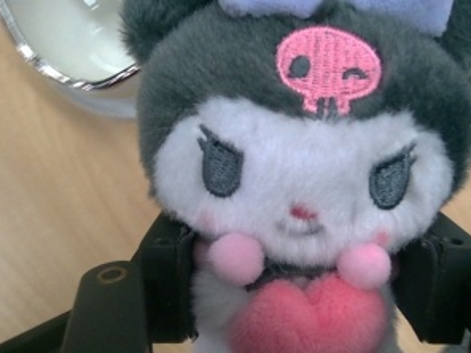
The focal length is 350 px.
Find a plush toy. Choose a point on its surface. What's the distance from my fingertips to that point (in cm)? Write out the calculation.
Where the fingertips would meet: pixel (289, 210), depth ≈ 11.2 cm
Plush toy: pixel (306, 108), depth ≈ 6.5 cm
Ahead = object depth − fingertip depth = 6.5 − 11.2 = -4.7 cm
Right of the fingertips ≈ -0.1 cm
Down from the fingertips ≈ -2.2 cm
Straight-line distance = √(ahead² + right² + down²) = √((-4.7)² + (-0.1)² + (-2.2)²) = 5.2 cm
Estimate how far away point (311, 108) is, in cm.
6.5
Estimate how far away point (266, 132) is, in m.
0.066
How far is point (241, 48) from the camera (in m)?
0.064
